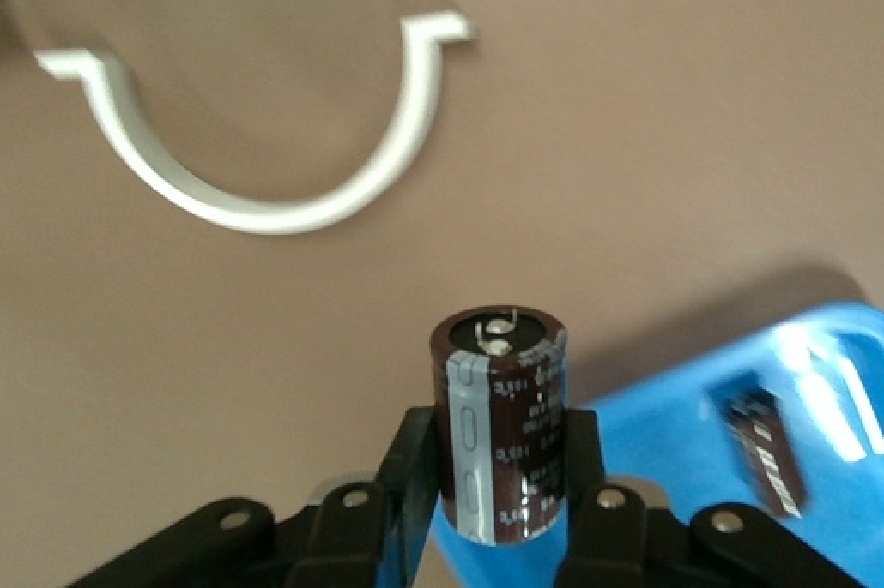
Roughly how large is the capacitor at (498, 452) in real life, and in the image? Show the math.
Real span ≈ 5.1 cm
Opposite edges: (498, 307), (498, 544)
Span in the image = 544 − 307 = 237 px
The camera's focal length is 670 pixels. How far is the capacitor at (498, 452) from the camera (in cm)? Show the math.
Depth = focal length × real span ÷ span in the image = 670 × 5.1 ÷ 237 = 14.4 cm
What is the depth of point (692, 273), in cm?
34.4
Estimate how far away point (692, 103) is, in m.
0.324
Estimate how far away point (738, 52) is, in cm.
31.7
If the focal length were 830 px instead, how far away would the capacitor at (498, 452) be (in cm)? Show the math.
Depth = focal length × real span ÷ span in the image = 830 × 5.1 ÷ 237 = 17.9 cm
